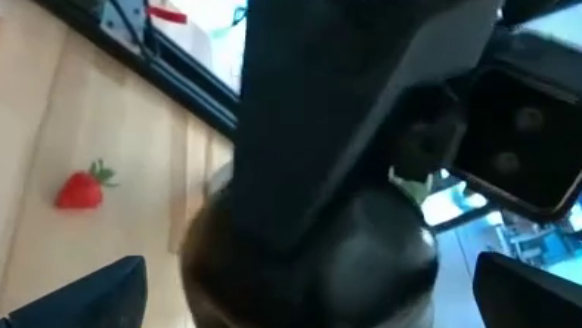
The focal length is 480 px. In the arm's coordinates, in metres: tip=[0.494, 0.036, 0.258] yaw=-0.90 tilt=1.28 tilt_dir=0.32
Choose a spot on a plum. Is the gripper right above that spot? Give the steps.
Plum: at (309, 290)
Where the gripper would land: (324, 279)
Error right in the picture ≈ -0.016 m
Error up in the picture ≈ -0.014 m
Picture right, in the arm's axes = (cos(yaw), sin(yaw)) = (cos(-0.90), sin(-0.90)) = (0.622, -0.783)
Picture up, in the arm's axes = (-sin(yaw), cos(yaw)) = (0.783, 0.622)
Move = error right × picture right + error up × picture up = -0.016 × (0.622, -0.783) + (-0.014) × (0.783, 0.622) = (-0.021, 0.004) m
New position = tip + move = (0.494, 0.036) + (-0.021, 0.004) = (0.473, 0.040) m
Distance to move = √((-0.021)² + 0.004²) = 0.021 m
Lined up (within 0.02 m)? 0.021 ≥ 0.02, so no
